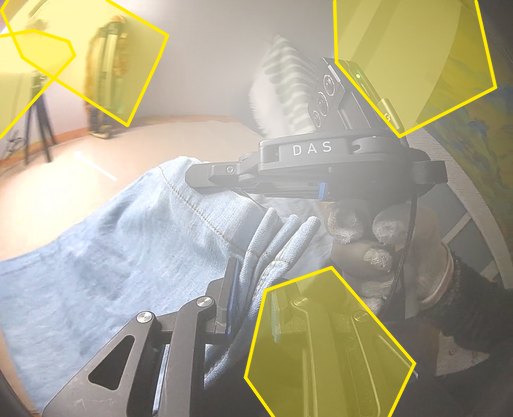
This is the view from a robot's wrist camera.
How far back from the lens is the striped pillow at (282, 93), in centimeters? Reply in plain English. The camera is separated from the striped pillow at (282, 93) by 62.6 centimeters.
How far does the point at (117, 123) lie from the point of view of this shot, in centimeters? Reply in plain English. From the lens, the point at (117, 123) is about 40.1 centimeters away.
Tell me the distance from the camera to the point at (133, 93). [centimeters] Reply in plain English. From the lens, the point at (133, 93) is about 42.5 centimeters away.
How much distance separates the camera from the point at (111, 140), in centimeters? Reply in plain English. Relative to the camera, the point at (111, 140) sits at a depth of 34.0 centimeters.
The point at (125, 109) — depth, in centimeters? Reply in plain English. Relative to the camera, the point at (125, 109) sits at a depth of 44.1 centimeters.
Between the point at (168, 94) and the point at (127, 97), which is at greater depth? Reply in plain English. From the camera's viewpoint, the farther of the point at (168, 94) and the point at (127, 97) is the point at (168, 94).
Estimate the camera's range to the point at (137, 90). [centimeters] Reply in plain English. The depth at the point at (137, 90) is 42.8 centimeters.
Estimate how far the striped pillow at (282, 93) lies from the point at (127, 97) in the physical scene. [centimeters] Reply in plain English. The point at (127, 97) and the striped pillow at (282, 93) sit about 53.1 centimeters from each other.
